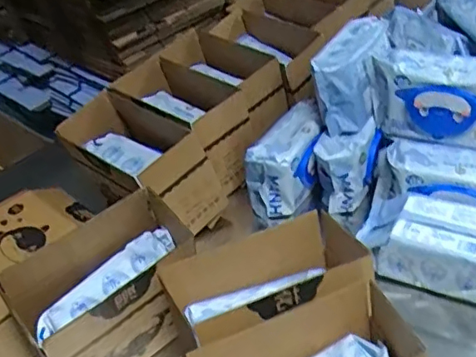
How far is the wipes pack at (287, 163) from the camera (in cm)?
87.7
